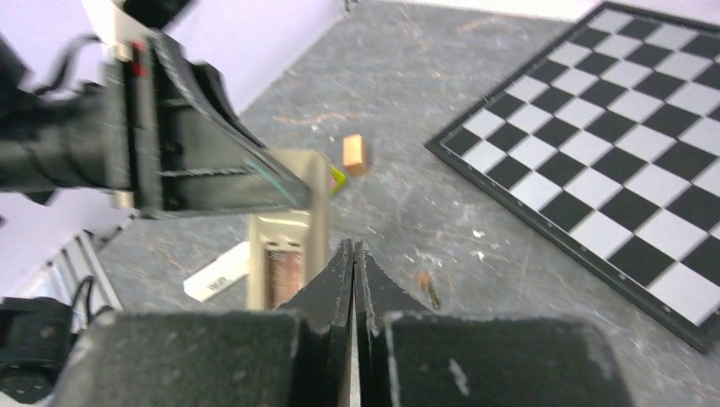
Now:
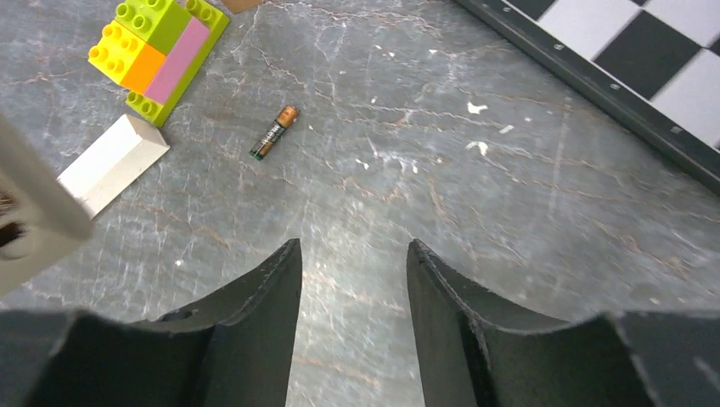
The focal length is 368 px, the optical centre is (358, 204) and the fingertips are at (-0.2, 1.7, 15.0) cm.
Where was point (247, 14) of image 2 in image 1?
[358, 177]
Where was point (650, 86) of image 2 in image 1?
[569, 226]
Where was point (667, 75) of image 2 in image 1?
[577, 221]
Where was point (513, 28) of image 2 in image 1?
[498, 194]
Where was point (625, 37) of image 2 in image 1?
[554, 201]
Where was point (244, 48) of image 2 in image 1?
[353, 194]
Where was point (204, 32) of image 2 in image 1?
[334, 184]
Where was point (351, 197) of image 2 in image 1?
[400, 276]
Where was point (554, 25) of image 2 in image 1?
[518, 193]
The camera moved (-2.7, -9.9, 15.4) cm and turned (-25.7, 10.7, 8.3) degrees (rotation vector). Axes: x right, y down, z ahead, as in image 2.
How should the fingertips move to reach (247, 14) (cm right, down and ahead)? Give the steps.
Same point in image 1: (358, 177)
Lens distortion: small, but the shift is too small to rely on once the turn is undone
Depth by eye ≈ 26.7 cm
Right of the camera ≈ -8.1 cm
Down from the camera ≈ -14.0 cm
Offset = (right, down, depth) - fingertips = (-8.1, -14.0, 26.7) - (-0.2, 1.7, 15.0) = (-7.9, -15.7, 11.7) cm
Between the fingers? no
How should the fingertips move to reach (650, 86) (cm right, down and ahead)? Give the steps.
Same point in image 1: (569, 226)
Lens distortion: small
Without the rotation = (569, 226) rotated by (25.7, -10.7, -8.3) degrees = (488, 32)
Disparity in x = 488 - 650 = -162 px
Pixels from centre = 488 - 358 = 130 px
Depth = (focal length * move right - pixels from centre * move ahead) / disparity = (368 * (-2.7) - 130 * 15.4) / (-162) = (-993.6 - 2002) / (-162) = -2995.6 / (-162) = 18.5 cm
Right of the camera ≈ 14.9 cm
Down from the camera ≈ -6.0 cm
Offset = (right, down, depth) - fingertips = (14.9, -6.0, 18.5) - (-0.2, 1.7, 15.0) = (15.1, -7.7, 3.5) cm
Between the fingers? no
